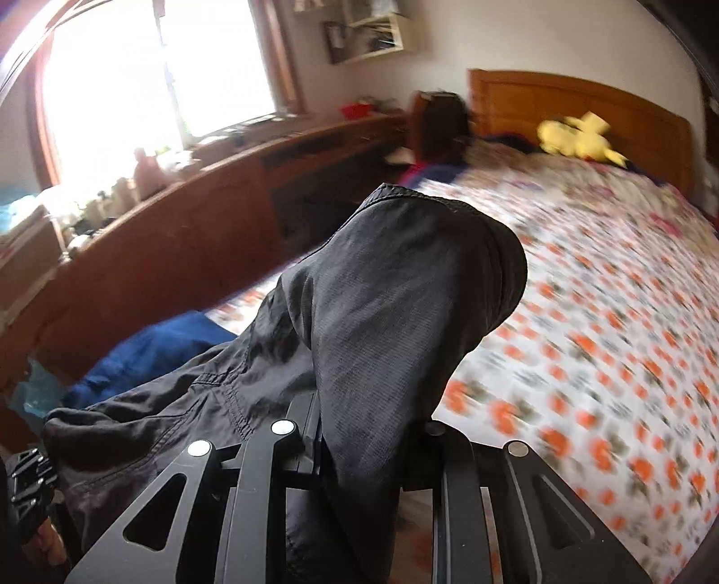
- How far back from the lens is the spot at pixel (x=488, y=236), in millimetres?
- Estimated at 113 millimetres.
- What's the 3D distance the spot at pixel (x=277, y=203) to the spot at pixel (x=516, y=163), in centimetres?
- Roughly 109 centimetres in a straight line.
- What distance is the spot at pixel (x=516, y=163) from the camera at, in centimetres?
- Estimated at 99 centimetres.
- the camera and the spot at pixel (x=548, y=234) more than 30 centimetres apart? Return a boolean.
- True
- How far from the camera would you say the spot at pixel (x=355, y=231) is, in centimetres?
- Its depth is about 12 centimetres.
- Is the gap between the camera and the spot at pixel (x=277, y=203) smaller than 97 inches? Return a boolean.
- True
